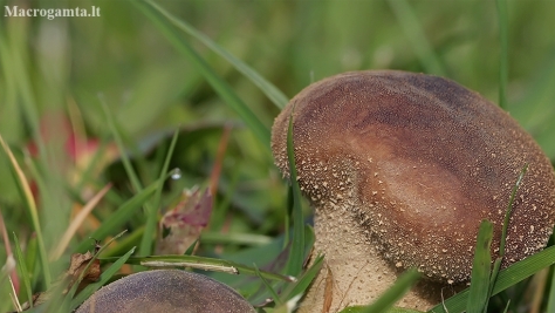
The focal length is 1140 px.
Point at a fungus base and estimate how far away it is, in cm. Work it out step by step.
Location: (355, 270)
Edge pixels: (314, 247), (429, 308)
Size in pixels = √((429 - 314)² + (308 - 247)²) = 130 px
Actual size ≈ 2.0 cm
Distance = focal length × actual size / size in pixels = 1140 × 2.0 / 130 = 17.5 cm
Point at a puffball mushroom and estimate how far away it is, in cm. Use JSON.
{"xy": [410, 183], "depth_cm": 16.0}
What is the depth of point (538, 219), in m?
0.17
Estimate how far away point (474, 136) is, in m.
0.17
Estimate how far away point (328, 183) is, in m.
0.17
